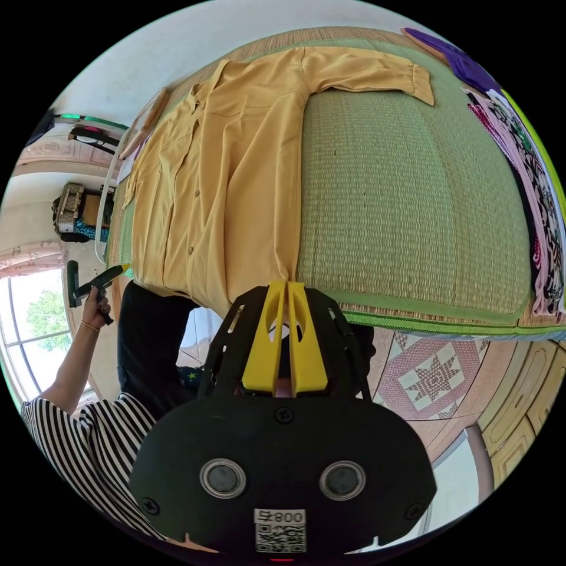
> what is distance of point (368, 306) to the camera
Answer in a sentence.
That's 0.162 meters.
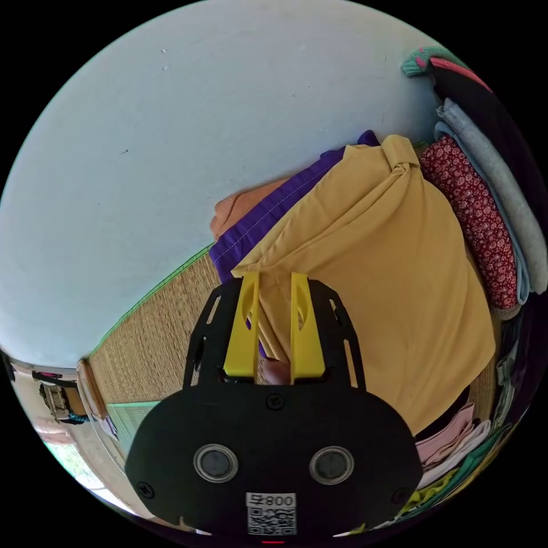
> what is distance of point (247, 412) to the camera
Answer in a sentence.
That's 0.041 meters.
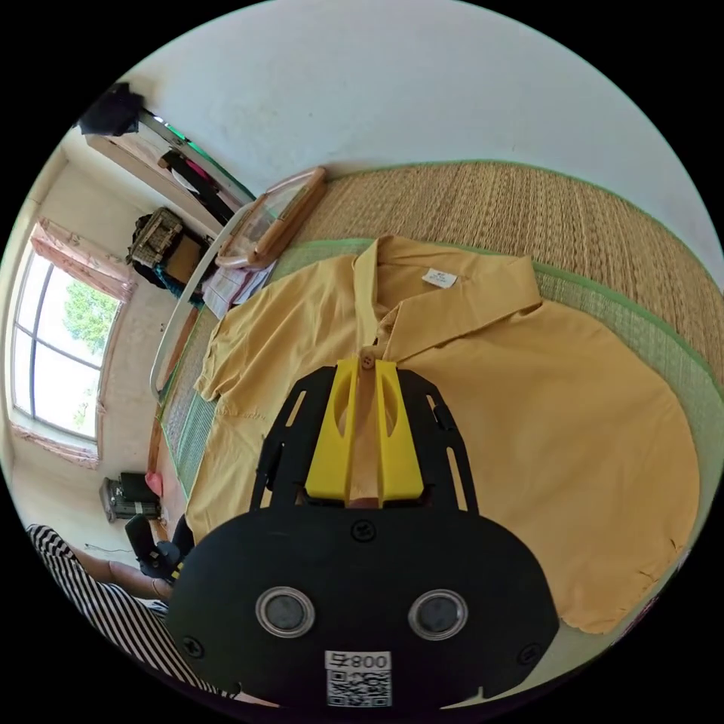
> what is distance of point (489, 333) to the camera
Answer in a sentence.
That's 0.166 meters.
